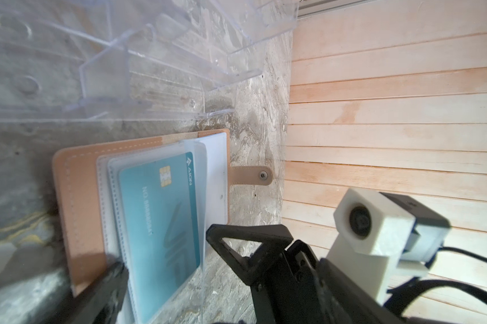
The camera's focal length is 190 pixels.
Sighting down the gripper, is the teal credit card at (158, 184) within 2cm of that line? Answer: no
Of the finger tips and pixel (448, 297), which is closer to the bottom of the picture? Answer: Pixel (448, 297) is closer to the bottom edge than the finger tips.
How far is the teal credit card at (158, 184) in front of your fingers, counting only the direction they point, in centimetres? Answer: Something like 3.0cm.
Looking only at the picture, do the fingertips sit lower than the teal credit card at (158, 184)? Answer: Yes.
